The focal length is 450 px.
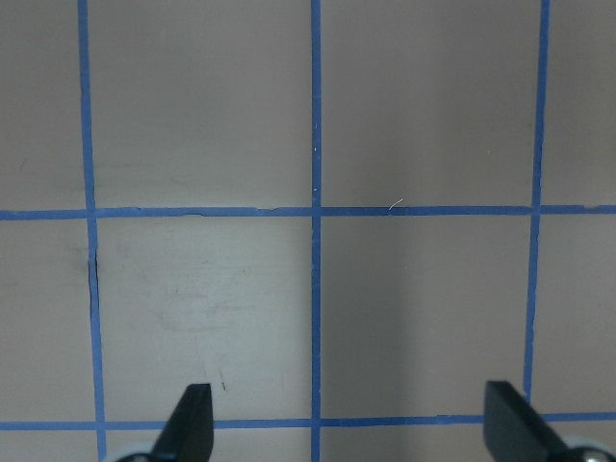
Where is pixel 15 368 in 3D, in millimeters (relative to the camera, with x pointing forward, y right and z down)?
(488, -327, 152)

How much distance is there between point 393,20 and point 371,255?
0.819 ft

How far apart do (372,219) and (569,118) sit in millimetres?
239

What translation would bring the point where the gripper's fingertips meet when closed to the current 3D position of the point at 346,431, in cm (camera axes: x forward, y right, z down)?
(34.5, 2.8, 17.1)

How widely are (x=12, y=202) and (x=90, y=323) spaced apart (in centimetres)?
15.3

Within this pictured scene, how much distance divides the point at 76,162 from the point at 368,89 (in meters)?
0.318

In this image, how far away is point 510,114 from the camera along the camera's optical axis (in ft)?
1.573

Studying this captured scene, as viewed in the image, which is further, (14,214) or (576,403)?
(576,403)

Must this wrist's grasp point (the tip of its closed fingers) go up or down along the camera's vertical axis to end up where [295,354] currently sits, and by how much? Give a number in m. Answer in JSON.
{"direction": "down", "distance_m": 0.080}

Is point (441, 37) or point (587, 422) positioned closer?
point (441, 37)

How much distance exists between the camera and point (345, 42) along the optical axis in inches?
18.42

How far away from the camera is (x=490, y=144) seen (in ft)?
1.581

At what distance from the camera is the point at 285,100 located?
47.2 cm

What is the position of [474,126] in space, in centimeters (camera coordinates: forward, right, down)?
(48.0, 17.4, -11.2)

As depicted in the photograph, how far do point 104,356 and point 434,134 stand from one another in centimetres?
43.5

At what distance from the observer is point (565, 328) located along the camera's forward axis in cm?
50.3

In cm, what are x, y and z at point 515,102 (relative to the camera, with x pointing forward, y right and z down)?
(47.9, 21.9, -13.8)

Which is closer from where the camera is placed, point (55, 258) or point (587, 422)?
point (55, 258)

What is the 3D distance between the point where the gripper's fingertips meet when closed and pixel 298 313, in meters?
0.334

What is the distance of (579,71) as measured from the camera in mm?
478

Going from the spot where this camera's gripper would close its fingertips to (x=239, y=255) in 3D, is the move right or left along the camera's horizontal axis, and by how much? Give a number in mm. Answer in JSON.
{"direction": "left", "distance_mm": 91}

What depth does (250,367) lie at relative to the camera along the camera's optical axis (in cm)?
49.6

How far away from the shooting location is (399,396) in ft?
1.653

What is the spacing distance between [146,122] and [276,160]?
142mm

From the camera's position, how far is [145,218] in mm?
478
